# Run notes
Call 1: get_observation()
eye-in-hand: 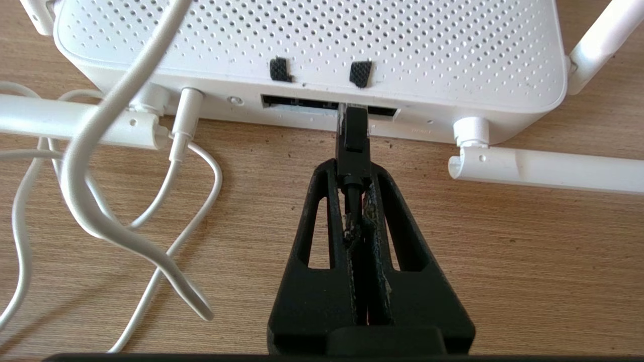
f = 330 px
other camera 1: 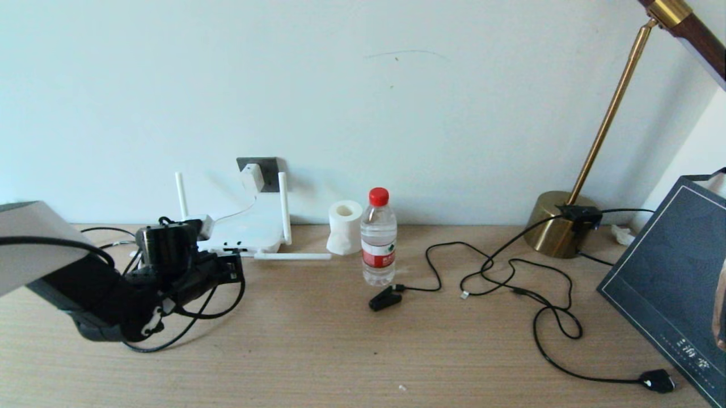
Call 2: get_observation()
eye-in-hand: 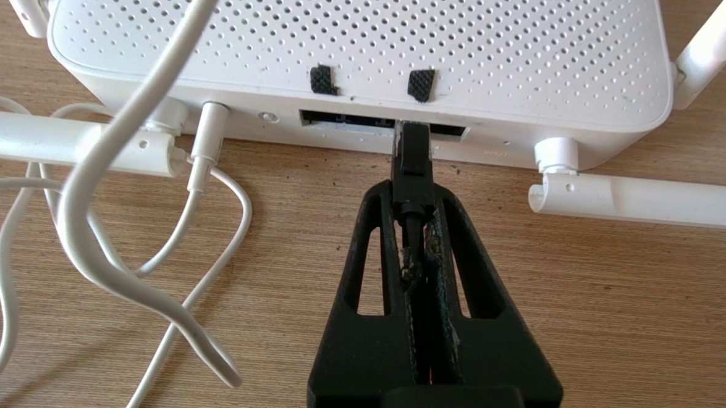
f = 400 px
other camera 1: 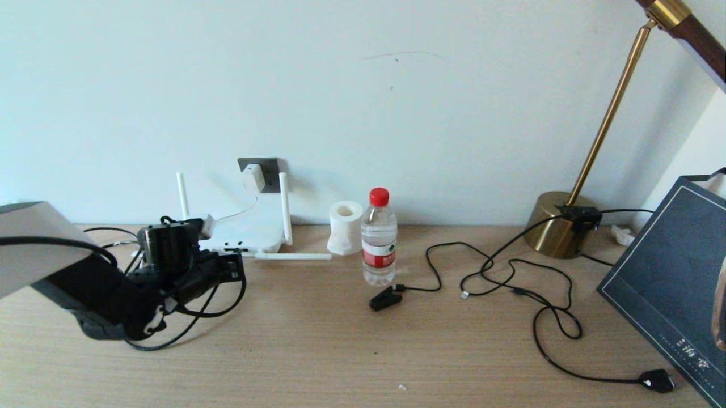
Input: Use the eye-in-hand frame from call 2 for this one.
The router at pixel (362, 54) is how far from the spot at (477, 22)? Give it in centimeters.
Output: About 4.1 centimetres.
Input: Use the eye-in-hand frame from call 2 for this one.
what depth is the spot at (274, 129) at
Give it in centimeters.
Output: About 14.8 centimetres.
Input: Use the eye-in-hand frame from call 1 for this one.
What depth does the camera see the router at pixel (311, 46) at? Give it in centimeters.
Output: About 12.8 centimetres.
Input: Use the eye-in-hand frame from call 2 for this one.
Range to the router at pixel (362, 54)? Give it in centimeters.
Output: About 12.8 centimetres.
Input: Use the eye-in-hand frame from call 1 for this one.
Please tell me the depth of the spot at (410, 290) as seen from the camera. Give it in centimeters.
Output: About 7.5 centimetres.
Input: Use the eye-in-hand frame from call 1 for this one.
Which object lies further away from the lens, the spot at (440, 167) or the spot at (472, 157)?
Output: The spot at (440, 167).
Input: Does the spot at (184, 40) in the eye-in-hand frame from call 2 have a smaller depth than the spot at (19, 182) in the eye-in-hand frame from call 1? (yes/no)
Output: Yes.
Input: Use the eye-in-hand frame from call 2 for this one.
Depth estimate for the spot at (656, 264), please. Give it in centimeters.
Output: About 14.8 centimetres.
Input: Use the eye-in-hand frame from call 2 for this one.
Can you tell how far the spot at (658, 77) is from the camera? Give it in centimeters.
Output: About 13.2 centimetres.
